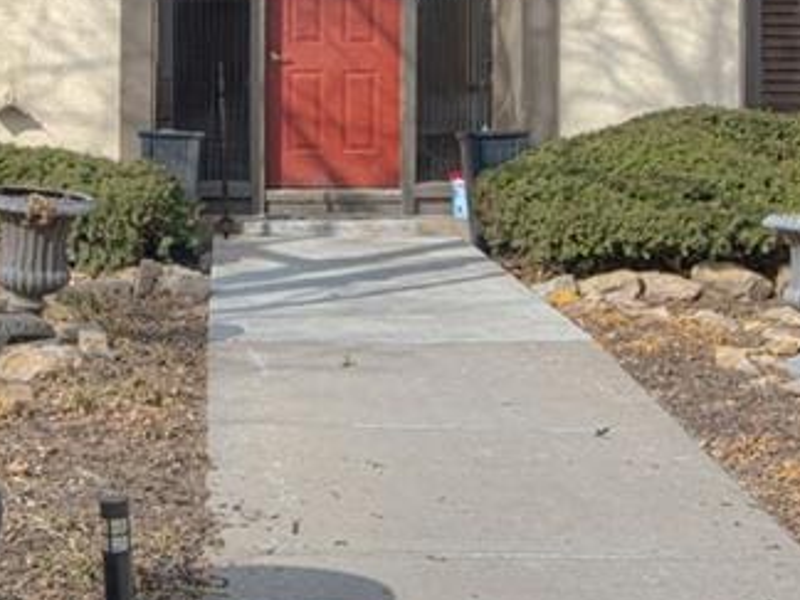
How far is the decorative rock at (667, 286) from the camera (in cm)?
1043.8
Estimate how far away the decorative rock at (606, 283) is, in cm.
1053.1
